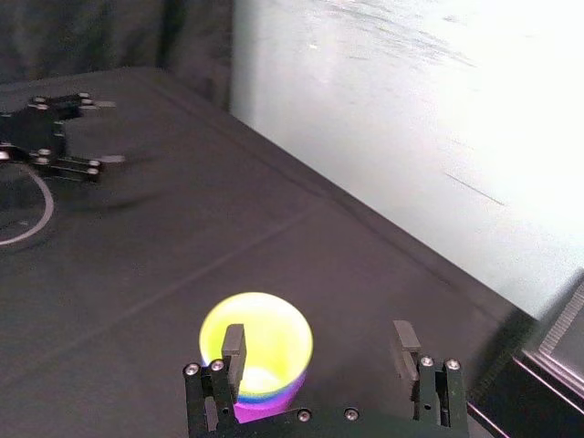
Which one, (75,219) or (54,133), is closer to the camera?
(54,133)

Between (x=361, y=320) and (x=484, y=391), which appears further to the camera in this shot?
(x=361, y=320)

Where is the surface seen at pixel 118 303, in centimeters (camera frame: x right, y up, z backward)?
(-16.9, -7.5, -34.0)

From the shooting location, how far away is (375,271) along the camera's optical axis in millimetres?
406

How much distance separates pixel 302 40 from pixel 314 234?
1.892 ft

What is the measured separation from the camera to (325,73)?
80.7 cm

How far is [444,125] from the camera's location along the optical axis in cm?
63.8

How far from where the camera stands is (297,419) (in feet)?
0.389

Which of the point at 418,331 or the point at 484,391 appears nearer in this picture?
the point at 484,391

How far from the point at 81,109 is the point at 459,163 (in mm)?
585

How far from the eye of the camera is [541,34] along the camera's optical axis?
19.13 inches

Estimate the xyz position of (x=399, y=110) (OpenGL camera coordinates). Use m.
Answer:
(0.202, 0.222, -0.697)

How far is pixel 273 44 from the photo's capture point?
901 mm

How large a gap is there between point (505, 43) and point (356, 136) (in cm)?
33.7

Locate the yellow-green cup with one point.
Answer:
(264, 337)

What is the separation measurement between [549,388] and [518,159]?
0.437 meters

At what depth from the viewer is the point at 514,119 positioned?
0.549m

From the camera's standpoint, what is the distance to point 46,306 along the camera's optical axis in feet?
1.079
